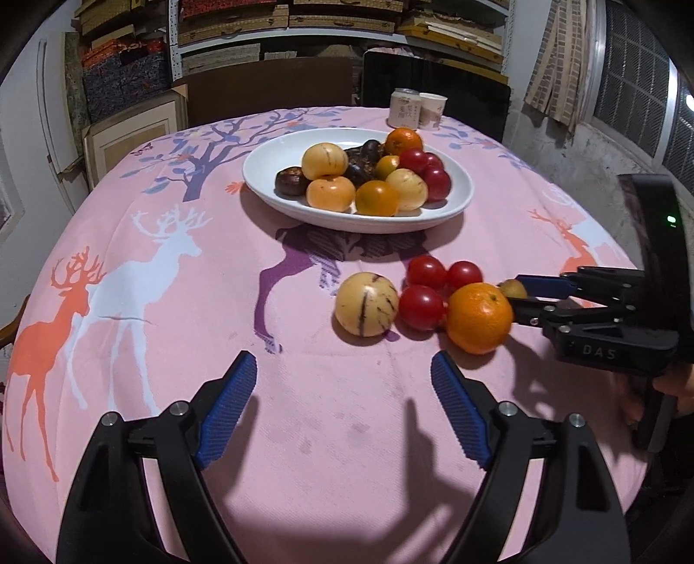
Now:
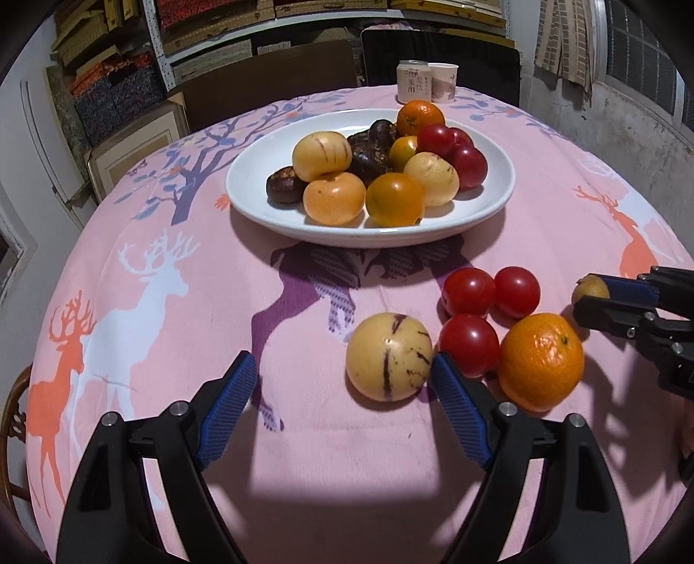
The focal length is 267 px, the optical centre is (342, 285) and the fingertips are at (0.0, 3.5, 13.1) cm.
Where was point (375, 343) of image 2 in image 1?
[357, 286]
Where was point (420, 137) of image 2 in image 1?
[401, 157]
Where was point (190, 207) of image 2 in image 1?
[201, 188]
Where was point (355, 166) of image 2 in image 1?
[349, 173]
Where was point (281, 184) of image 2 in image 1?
[289, 179]
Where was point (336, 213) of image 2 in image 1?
[332, 204]
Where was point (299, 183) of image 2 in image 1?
[303, 180]
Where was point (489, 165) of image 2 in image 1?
[453, 184]
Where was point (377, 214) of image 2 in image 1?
[362, 208]
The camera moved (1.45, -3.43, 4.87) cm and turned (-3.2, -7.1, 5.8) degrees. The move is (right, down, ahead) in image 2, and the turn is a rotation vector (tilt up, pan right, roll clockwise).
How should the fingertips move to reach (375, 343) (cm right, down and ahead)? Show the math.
In image 1: (357, 286)
Lens distortion: small
With the camera's turn undone = (357, 286) rotated by (3.2, 7.1, -5.8) degrees = (390, 268)
Shift in y = 268 − 343 = -75 px
Pixels from centre = 268 − 285 = -17 px
Depth = (focal length × move down − pixels from centre × move ahead) / shift = (267 × (-3.43) − (-17) × 4.87) / (-75) = (-915.81 − (-82.79)) / (-75) = -833.02 / (-75) = 11.1 cm
Right of the camera = (x − centre x) × depth / focal length = (375 − 342) × 11.1 / 267 = 1.4 cm
Down from the camera = (y − centre y) × depth / focal length = (343 − 285) × 11.1 / 267 = 2.4 cm
Offset = (right, down, depth) − fingertips = (1.4, 2.4, 11.1) − (0.0, 3.5, 13.1) = (1.4, -1.1, -2.0) cm
Would closing now pinch that exact spot? maybe
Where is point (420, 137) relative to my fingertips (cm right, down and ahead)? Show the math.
In image 1: (401, 157)
Lens distortion: too large to triangulate
Depth ≈ 17.3 cm
Right of the camera ≈ 5.9 cm
Down from the camera ≈ -11.2 cm
Offset = (right, down, depth) − fingertips = (5.9, -11.2, 17.3) − (0.0, 3.5, 13.1) = (5.9, -14.7, 4.2) cm
Would closing now pinch that exact spot? no
